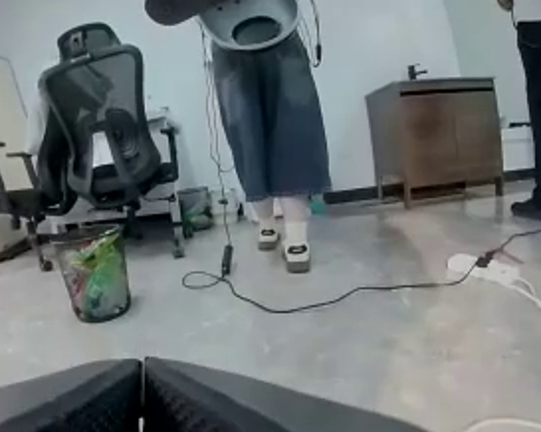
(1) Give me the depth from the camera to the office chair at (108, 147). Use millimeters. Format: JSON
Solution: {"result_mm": 1209}
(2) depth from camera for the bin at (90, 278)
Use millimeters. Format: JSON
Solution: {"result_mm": 777}
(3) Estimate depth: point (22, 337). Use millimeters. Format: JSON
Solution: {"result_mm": 657}
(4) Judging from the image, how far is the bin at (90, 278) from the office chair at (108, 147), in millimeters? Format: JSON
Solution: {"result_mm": 708}
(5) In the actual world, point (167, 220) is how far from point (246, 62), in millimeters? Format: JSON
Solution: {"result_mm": 1363}
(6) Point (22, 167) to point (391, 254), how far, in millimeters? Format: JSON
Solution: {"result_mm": 2467}
